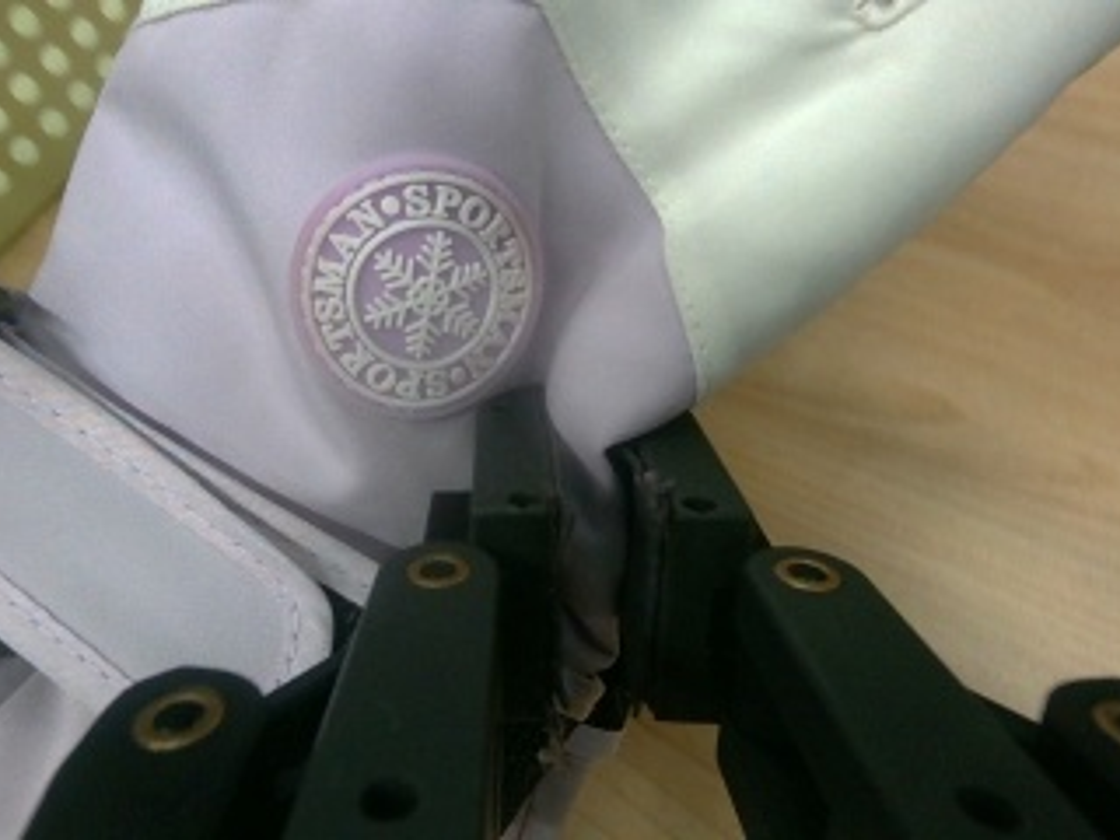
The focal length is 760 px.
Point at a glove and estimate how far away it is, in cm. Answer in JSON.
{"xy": [428, 201], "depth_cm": 8.7}
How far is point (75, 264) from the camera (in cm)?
9.7
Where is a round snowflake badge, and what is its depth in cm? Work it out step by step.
Position in the image: (418, 288)
Endpoints: (416, 166), (416, 411)
Size in pixels = 411 - 166 = 245 px
Actual size ≈ 3.0 cm
Depth = focal length · actual size / size in pixels = 760 · 3.0 / 245 = 9.3 cm
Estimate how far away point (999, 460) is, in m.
0.195
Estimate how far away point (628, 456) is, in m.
0.093
